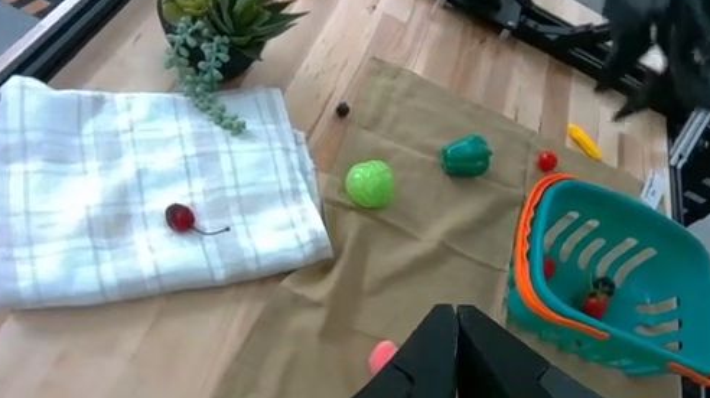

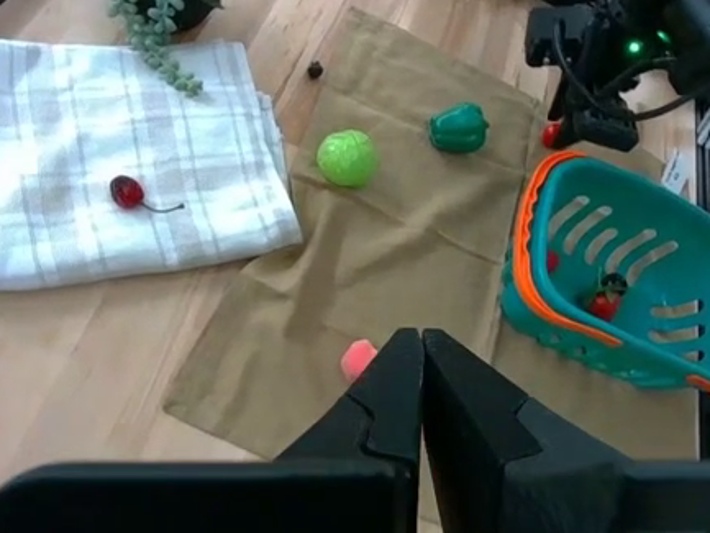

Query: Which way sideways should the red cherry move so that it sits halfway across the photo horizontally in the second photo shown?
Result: right
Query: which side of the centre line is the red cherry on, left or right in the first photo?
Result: right
